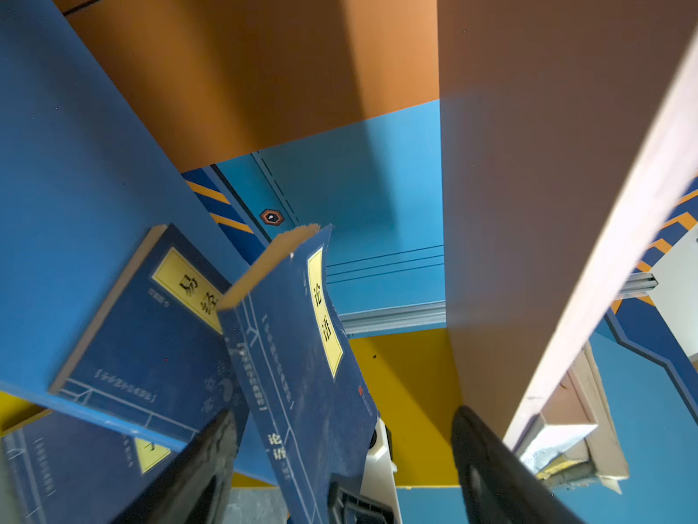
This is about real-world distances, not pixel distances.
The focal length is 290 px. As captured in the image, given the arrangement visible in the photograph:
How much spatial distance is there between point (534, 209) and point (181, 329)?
26.7cm

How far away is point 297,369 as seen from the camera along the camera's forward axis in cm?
15.5

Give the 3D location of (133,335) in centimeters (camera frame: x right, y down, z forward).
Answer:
(-15.8, 5.0, 21.4)

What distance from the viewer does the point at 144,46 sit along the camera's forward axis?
1.097ft

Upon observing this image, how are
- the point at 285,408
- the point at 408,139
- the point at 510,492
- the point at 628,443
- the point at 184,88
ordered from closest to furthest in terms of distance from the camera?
the point at 510,492 < the point at 285,408 < the point at 184,88 < the point at 408,139 < the point at 628,443

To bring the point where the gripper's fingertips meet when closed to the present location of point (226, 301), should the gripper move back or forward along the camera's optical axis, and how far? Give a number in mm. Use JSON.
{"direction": "forward", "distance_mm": 22}

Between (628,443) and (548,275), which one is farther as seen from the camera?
(628,443)

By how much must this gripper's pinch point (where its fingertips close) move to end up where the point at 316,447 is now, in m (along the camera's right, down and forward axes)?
(-0.017, 0.050, 0.075)

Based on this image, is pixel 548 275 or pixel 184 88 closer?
pixel 548 275

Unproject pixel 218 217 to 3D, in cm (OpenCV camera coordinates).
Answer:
(-25.2, -8.1, 56.2)

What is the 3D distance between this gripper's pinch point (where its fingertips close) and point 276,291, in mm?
67

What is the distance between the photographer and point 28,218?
0.168m

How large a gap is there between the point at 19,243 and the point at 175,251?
0.098 m

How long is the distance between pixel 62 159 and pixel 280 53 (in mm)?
254

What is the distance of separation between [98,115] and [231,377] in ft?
0.790

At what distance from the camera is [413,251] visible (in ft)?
2.185

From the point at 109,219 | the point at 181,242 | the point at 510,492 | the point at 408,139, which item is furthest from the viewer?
the point at 408,139

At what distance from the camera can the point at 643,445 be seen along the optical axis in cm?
62.6

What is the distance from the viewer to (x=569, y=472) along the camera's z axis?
0.746ft

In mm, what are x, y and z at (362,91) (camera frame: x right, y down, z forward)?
(17, -210, 384)

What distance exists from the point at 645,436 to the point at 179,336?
0.907 m

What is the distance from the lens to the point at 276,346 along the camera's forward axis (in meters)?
0.137

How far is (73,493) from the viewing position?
0.271 meters

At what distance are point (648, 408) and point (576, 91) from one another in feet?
2.960

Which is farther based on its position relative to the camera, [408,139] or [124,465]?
[408,139]

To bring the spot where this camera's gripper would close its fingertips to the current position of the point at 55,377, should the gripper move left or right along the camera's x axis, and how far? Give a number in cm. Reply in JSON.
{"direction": "left", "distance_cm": 17.2}

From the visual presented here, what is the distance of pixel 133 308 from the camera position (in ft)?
0.709
